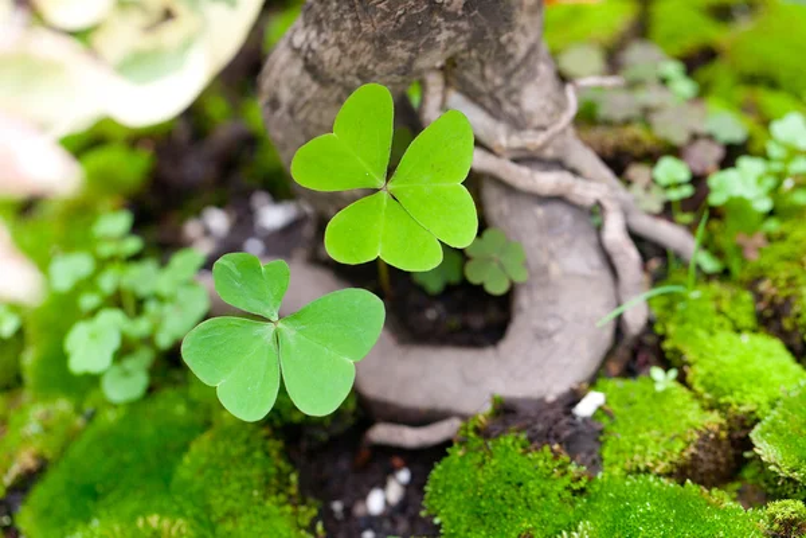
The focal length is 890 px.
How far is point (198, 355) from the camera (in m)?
0.110
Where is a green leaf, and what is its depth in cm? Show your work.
Pixel: (439, 180)
Edges: (437, 120), (442, 241)
Span in pixels = sqrt((442 - 437)^2 + (241 - 120)^2) = 121 px
Real span: about 1.5 cm
Distance = focal length * real span / span in pixels = 890 * 1.5 / 121 = 11.0 cm
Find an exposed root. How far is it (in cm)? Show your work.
Pixel: (413, 435)
Edges: (364, 439), (458, 431)
Span in pixels = sqrt((458 - 364)^2 + (439 - 431)^2) = 94 px
Real span: about 1.4 cm
Distance = focal length * real span / span in pixels = 890 * 1.4 / 94 = 13.3 cm
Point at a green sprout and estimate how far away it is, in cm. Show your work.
Pixel: (281, 342)
Edges: (184, 339), (375, 342)
Span in pixels = sqrt((375 - 184)^2 + (342 - 339)^2) = 191 px
Real span: about 2.4 cm
Distance = focal length * real span / span in pixels = 890 * 2.4 / 191 = 11.2 cm
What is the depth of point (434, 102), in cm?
13.1
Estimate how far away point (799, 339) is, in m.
0.130
